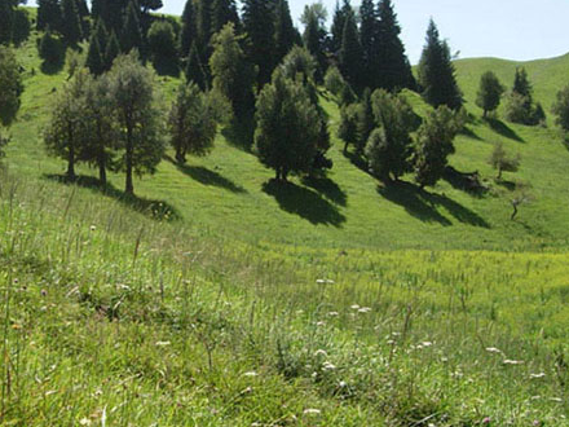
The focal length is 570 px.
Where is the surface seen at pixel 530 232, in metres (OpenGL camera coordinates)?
(23.93, -1.85, -59.86)

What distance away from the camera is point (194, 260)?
10.1 m

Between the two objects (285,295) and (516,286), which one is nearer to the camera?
(285,295)

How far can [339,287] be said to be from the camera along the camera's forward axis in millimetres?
12928

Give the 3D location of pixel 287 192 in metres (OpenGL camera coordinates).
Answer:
(0.21, 2.22, -59.75)

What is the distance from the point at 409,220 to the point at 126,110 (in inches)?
1134

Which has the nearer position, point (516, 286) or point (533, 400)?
point (533, 400)

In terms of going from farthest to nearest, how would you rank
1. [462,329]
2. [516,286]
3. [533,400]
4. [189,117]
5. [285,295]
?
[189,117] > [516,286] > [462,329] > [285,295] > [533,400]

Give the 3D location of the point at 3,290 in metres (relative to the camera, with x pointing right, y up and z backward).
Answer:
(-2.92, -0.80, -5.62)

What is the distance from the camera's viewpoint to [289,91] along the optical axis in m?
64.8

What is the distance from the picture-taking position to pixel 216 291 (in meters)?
8.16

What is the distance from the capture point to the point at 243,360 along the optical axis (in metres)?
5.41

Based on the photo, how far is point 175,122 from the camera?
62850mm

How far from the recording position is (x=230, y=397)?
461 centimetres

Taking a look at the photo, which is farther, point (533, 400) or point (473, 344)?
point (473, 344)

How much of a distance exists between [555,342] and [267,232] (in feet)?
96.8

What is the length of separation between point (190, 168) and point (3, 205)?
5142 centimetres

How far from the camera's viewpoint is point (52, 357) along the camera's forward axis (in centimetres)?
413

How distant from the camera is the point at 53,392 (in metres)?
3.15

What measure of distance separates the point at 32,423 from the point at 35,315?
284 cm

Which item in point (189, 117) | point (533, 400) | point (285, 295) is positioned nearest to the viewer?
point (533, 400)

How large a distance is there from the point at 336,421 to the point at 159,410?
156cm

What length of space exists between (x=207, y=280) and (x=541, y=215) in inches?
2409
